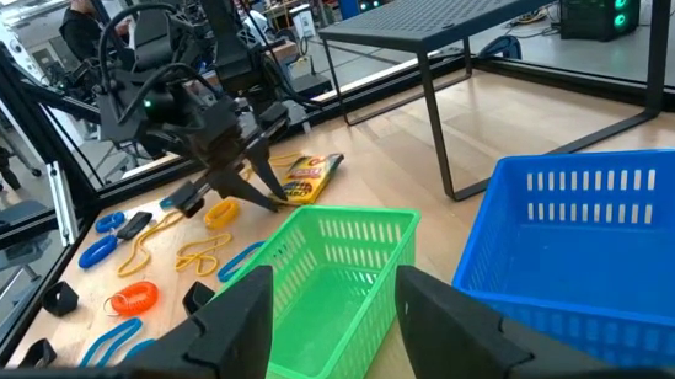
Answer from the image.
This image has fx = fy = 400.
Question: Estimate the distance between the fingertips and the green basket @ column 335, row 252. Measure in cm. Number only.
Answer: 24.5

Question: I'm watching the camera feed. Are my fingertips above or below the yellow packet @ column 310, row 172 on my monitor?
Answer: below

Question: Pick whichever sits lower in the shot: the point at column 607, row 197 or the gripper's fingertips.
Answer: the gripper's fingertips

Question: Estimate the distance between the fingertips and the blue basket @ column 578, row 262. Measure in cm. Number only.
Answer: 24.9

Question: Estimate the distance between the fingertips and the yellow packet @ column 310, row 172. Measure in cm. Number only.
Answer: 42.9

